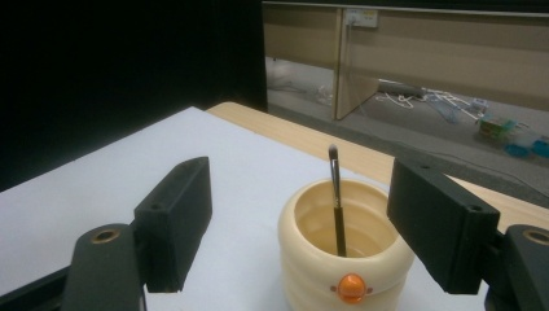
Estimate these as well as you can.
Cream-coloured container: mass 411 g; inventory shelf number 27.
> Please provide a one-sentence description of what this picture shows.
The picture shows a cream-coloured cup with an orange, beak-like detail and a thin brush standing inside it, placed on a white surface between the two dark jaws of a gripper, with cables and other items on the floor in the background.
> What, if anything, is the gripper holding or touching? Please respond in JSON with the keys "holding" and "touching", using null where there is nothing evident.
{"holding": null, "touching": null}
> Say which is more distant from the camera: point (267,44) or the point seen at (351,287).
point (267,44)
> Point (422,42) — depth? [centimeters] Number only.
137.6
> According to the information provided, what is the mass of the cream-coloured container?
The mass of the cream-coloured container is 411 g.
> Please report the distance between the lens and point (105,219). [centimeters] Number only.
35.9
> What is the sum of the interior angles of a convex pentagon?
The sum of the interior angles of a convex pentagon is 540 degrees.
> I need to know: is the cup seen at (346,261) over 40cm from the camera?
no
